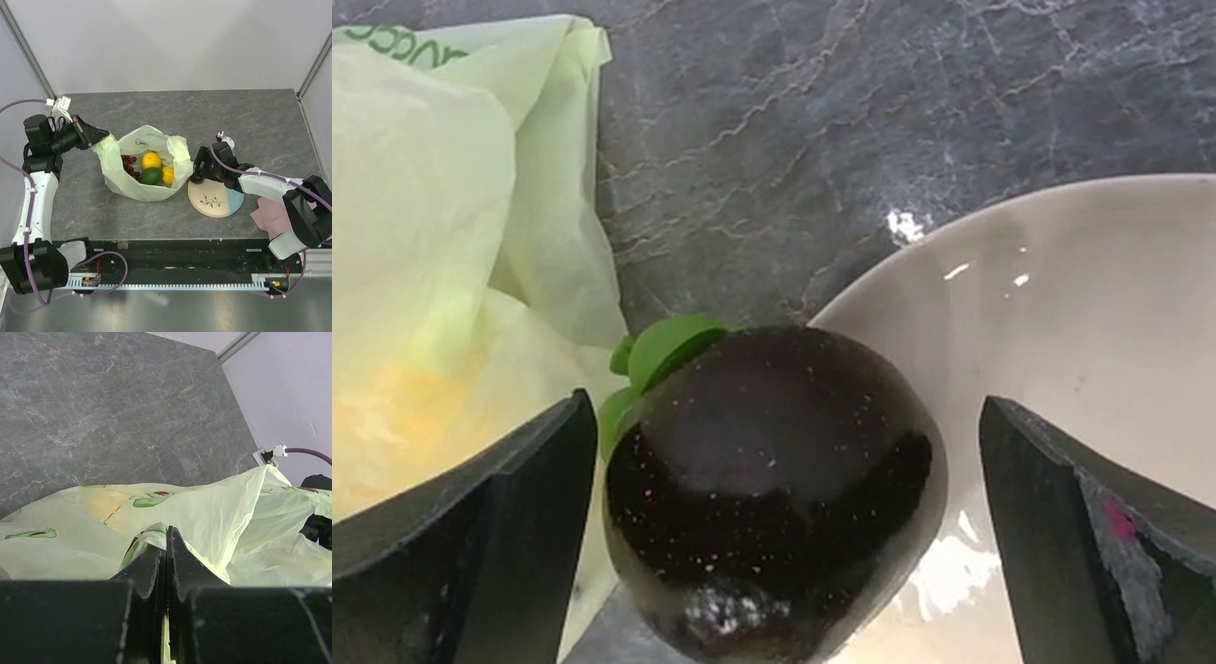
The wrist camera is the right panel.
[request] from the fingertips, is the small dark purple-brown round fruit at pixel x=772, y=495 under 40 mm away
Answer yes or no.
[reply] yes
